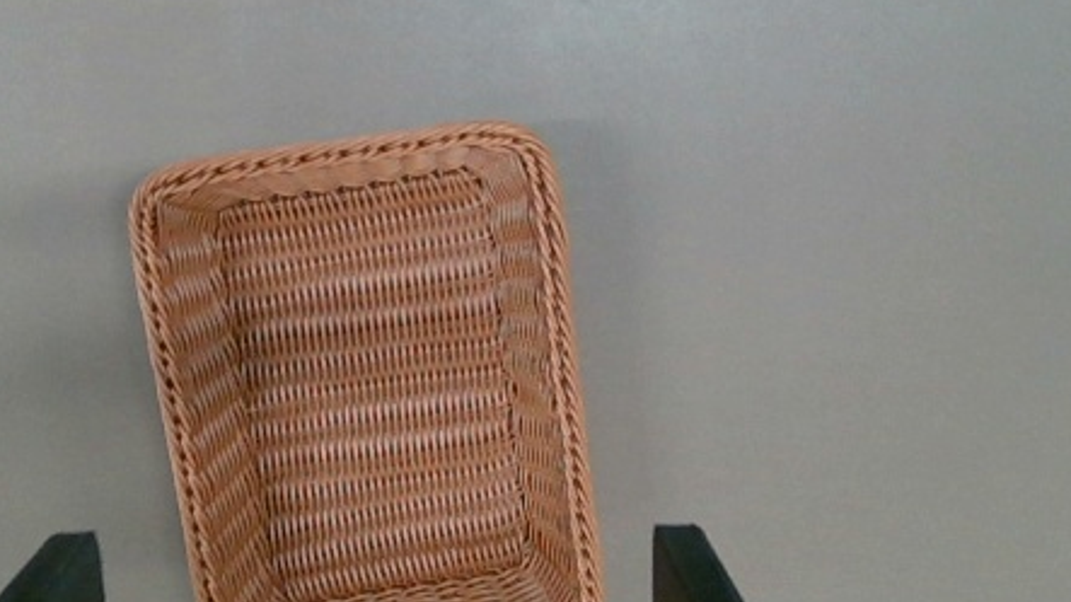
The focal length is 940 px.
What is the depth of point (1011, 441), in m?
0.612
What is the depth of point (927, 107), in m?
0.581
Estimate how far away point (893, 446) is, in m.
0.611
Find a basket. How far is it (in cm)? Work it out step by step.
Pixel: (356, 298)
Endpoints: (166, 442), (576, 386)
Size in pixels = sqrt((576 - 166)**2 + (442 - 386)**2) = 414 px
Actual size ~ 23.9 cm
Distance from the camera = focal length * actual size / size in pixels = 940 * 23.9 / 414 = 54.3 cm
